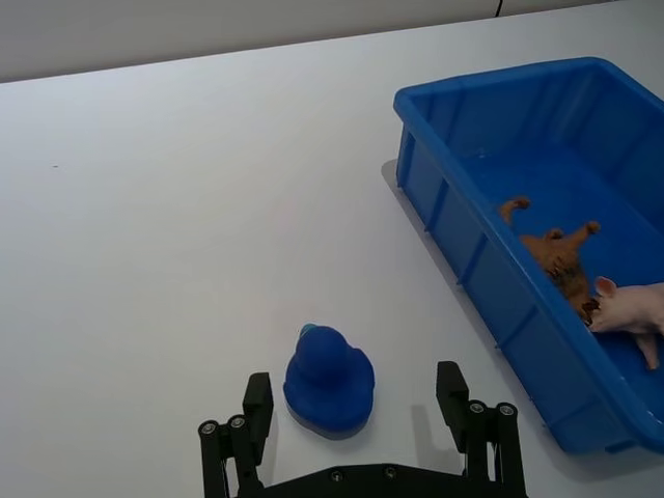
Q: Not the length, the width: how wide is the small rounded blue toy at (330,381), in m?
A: about 0.045 m
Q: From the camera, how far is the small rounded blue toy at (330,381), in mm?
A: about 191 mm
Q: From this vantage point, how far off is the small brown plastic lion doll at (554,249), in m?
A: about 0.240 m
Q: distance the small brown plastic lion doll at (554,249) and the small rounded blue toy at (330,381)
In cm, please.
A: about 15.3 cm
